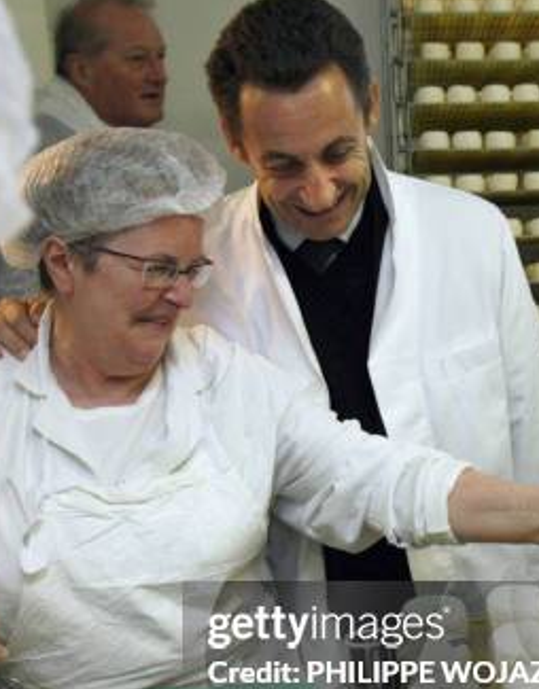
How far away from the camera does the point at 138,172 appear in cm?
132

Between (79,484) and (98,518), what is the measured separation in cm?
6

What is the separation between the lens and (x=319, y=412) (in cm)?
147

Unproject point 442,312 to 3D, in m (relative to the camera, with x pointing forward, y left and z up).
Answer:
(1.79, -0.33, 0.06)

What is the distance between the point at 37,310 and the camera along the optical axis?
4.90ft

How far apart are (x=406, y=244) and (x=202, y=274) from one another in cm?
51

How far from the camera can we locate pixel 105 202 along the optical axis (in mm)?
1300

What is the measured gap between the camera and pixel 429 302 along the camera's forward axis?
179 cm

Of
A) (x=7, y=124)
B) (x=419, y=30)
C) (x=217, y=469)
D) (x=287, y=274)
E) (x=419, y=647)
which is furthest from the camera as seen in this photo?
(x=419, y=30)

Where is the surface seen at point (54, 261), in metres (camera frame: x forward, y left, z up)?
(1.36, 0.32, 0.12)

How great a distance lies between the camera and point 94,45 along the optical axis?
2.57m

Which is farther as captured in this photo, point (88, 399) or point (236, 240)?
point (236, 240)

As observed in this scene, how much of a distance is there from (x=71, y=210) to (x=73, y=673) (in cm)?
65

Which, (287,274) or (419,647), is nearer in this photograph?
(419,647)

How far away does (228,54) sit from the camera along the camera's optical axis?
1674 millimetres

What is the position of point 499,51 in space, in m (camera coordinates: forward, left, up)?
(2.83, -0.67, 0.85)

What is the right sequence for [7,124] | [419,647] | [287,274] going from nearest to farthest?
[7,124]
[419,647]
[287,274]

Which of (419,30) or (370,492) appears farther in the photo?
(419,30)

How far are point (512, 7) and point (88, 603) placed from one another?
2.22 metres

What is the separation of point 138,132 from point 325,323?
566mm

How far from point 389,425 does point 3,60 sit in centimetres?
141

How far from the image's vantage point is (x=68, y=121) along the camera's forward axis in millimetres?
2430

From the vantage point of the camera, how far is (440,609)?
1.20m
